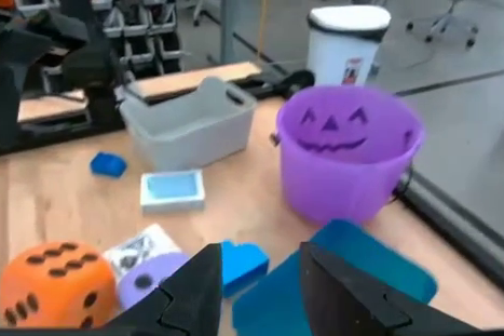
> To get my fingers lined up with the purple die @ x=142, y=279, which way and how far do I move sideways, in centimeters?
8.9 cm left, approximately.
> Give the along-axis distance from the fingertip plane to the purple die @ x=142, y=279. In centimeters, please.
18.4 cm forward.
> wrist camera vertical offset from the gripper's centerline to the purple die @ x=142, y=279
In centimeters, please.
Offset is 13.3 cm down.
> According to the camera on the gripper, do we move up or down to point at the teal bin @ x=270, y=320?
Looks like down.
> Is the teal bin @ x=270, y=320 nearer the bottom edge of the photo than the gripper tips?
Yes.
